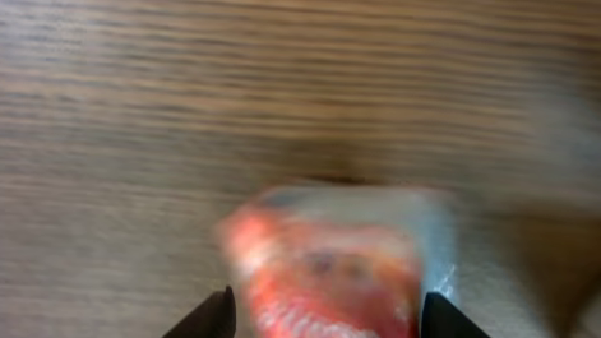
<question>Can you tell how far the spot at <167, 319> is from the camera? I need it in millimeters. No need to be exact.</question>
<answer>About 145 mm from the camera.</answer>
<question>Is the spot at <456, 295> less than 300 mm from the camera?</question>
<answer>Yes.</answer>
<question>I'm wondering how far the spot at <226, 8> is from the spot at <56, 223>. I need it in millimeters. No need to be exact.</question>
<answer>About 85 mm.</answer>
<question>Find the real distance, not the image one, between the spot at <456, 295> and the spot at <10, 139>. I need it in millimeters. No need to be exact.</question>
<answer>148 mm</answer>
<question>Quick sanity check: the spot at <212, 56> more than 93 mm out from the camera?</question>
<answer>Yes.</answer>
